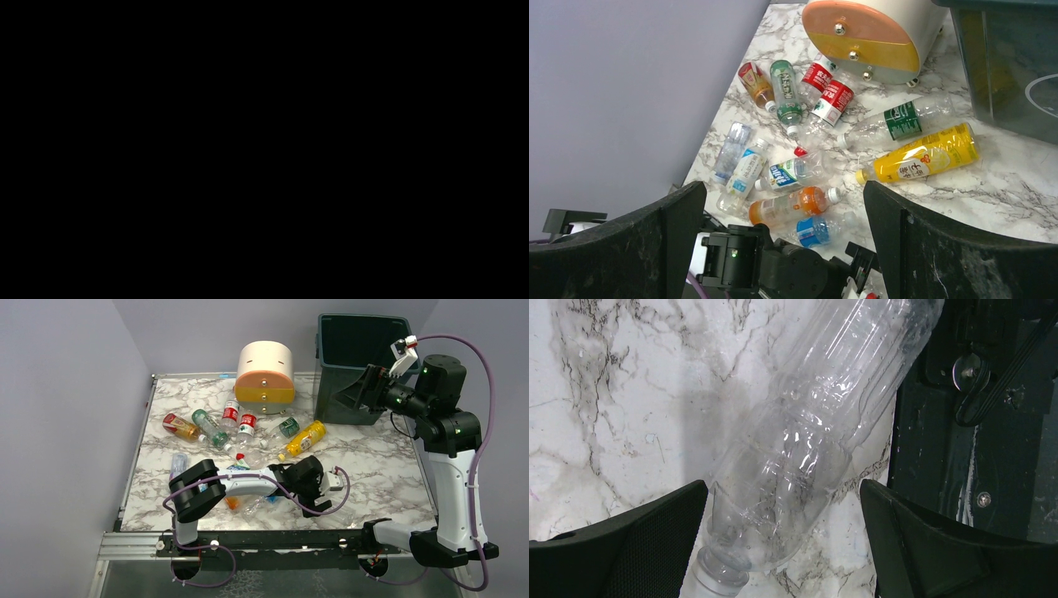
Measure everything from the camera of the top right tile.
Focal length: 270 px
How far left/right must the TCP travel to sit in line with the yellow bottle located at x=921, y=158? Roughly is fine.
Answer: Right 23 centimetres.
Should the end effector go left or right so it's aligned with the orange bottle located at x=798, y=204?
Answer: Right.
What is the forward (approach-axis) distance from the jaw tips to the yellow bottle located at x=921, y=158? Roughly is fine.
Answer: Approx. 20 centimetres.
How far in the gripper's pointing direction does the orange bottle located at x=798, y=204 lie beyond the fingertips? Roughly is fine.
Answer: Approx. 20 centimetres.
